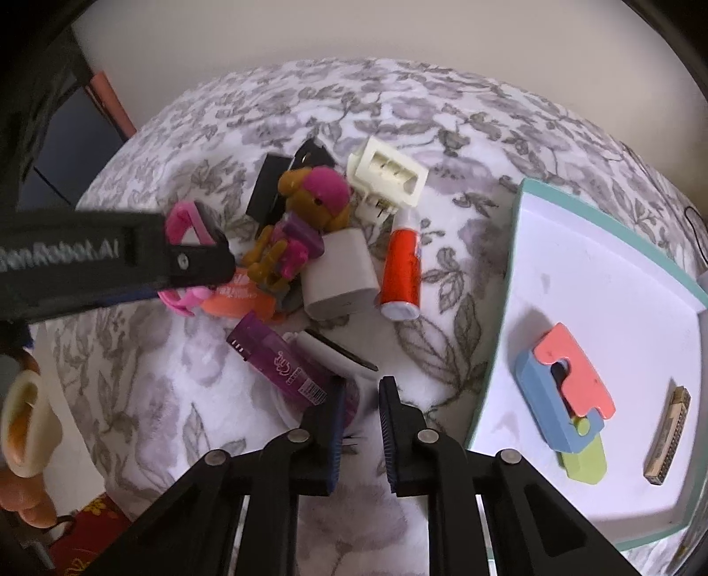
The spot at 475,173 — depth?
Maybe 19.1 cm.

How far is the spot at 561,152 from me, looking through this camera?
19.5 cm, roughly.

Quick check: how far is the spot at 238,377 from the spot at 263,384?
Straight line: 1.9 cm.

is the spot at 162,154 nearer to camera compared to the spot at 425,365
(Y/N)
N

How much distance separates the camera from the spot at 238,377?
15.6 cm from the camera.

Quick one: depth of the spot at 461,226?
It's about 17.5 cm away.

